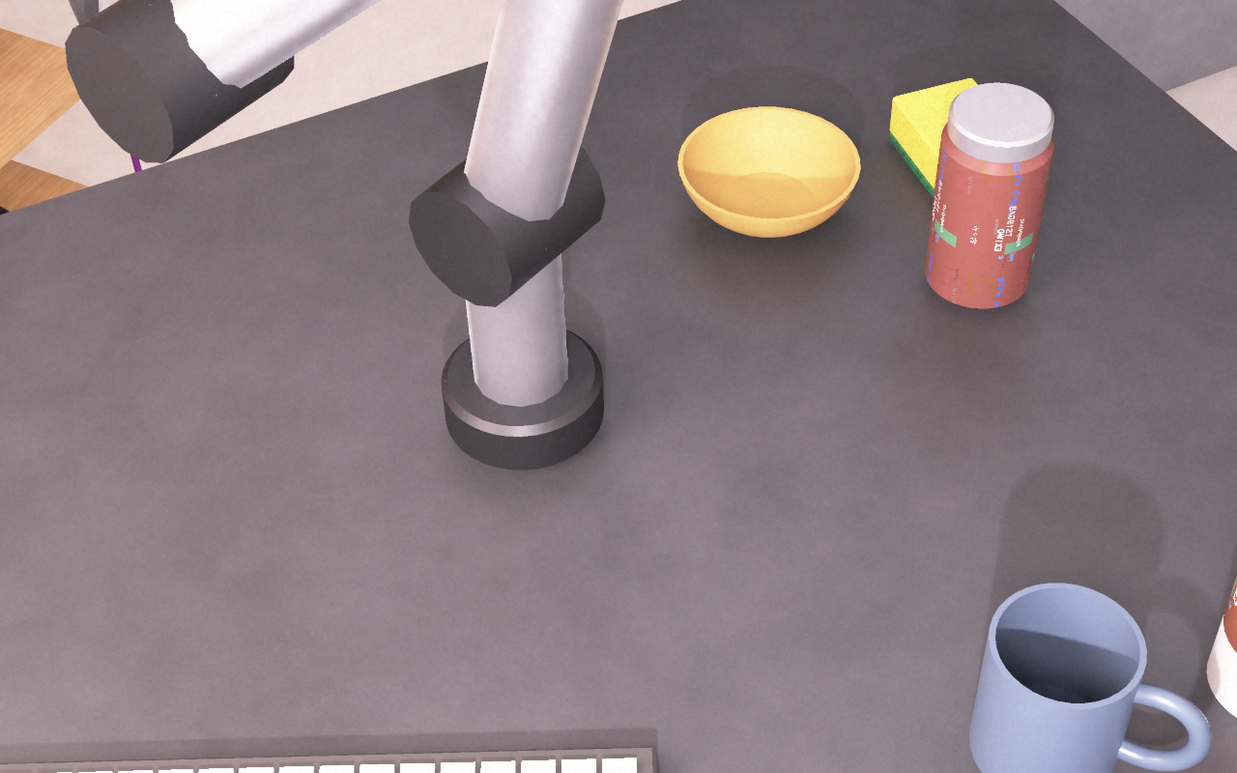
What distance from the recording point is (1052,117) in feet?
3.396

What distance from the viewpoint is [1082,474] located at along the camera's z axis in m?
1.017

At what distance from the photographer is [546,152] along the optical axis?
2.865 ft

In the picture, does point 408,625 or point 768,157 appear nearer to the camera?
point 408,625

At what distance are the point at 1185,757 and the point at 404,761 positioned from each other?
361 millimetres

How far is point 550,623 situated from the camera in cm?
95.5

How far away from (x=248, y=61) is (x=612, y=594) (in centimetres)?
33.5

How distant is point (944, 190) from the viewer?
106.2 centimetres

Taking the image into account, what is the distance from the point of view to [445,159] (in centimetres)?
122.1

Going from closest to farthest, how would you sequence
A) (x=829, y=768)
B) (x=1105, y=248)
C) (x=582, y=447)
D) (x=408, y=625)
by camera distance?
(x=829, y=768), (x=408, y=625), (x=582, y=447), (x=1105, y=248)

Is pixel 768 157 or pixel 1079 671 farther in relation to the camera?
pixel 768 157

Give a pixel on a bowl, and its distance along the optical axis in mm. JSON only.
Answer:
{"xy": [768, 170], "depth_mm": 1199}

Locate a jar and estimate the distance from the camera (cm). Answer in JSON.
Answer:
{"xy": [989, 195], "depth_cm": 104.1}

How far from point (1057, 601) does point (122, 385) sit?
54.6cm

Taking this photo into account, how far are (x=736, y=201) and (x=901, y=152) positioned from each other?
0.389ft

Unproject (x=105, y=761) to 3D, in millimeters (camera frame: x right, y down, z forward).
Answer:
(-244, 178, 886)

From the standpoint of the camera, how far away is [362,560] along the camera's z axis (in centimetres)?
98.7

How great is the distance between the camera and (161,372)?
1.089 m

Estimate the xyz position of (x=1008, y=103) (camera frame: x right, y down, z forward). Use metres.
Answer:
(0.218, -0.158, 1.043)
